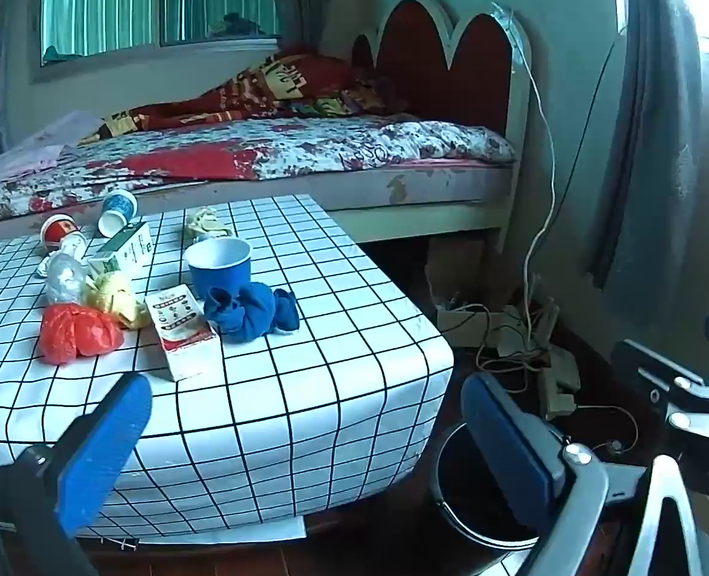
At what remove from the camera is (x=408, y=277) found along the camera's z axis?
1.25 metres

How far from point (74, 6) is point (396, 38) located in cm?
191.9

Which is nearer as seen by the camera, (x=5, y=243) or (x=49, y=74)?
(x=5, y=243)

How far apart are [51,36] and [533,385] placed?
2880mm

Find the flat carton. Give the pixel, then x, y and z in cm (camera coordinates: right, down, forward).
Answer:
[184, 336], at (-15.3, 4.6, 30.9)

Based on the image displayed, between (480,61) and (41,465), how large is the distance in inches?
54.13

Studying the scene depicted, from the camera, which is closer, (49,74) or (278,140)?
(278,140)

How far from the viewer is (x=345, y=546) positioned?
1.769 ft

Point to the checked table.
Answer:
(326, 403)

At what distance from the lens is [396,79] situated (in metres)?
1.54

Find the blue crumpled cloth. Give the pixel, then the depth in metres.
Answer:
(254, 315), 0.337 metres

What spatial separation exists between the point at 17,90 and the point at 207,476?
8.014 ft

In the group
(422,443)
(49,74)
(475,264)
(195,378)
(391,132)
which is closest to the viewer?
(195,378)

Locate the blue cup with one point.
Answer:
[219,266]

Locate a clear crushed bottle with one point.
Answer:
(64, 275)

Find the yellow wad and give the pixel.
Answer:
[114, 300]

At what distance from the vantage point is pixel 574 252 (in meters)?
0.94

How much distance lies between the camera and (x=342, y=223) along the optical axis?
916 millimetres

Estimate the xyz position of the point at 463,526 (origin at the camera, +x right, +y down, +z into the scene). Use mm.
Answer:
(140, 284, 367)

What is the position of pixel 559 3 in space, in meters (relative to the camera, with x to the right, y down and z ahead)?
(0.636, -0.791, 0.711)

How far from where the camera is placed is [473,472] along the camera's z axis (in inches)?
23.38

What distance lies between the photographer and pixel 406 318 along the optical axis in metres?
0.39

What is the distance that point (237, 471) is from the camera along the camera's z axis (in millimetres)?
308
